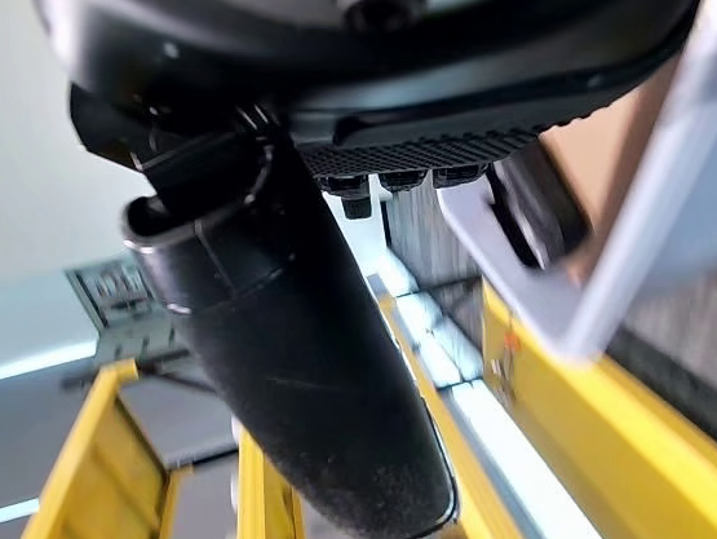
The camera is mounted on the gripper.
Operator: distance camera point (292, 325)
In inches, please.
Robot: 2.4in
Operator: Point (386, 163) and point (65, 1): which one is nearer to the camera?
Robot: point (65, 1)
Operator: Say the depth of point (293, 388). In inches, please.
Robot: 2.5in
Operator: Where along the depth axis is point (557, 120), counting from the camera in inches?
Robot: 2.7in
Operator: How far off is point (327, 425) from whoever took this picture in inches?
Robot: 2.7in
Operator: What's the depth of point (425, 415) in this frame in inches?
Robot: 3.1in
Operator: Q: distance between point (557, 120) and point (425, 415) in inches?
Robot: 2.4in
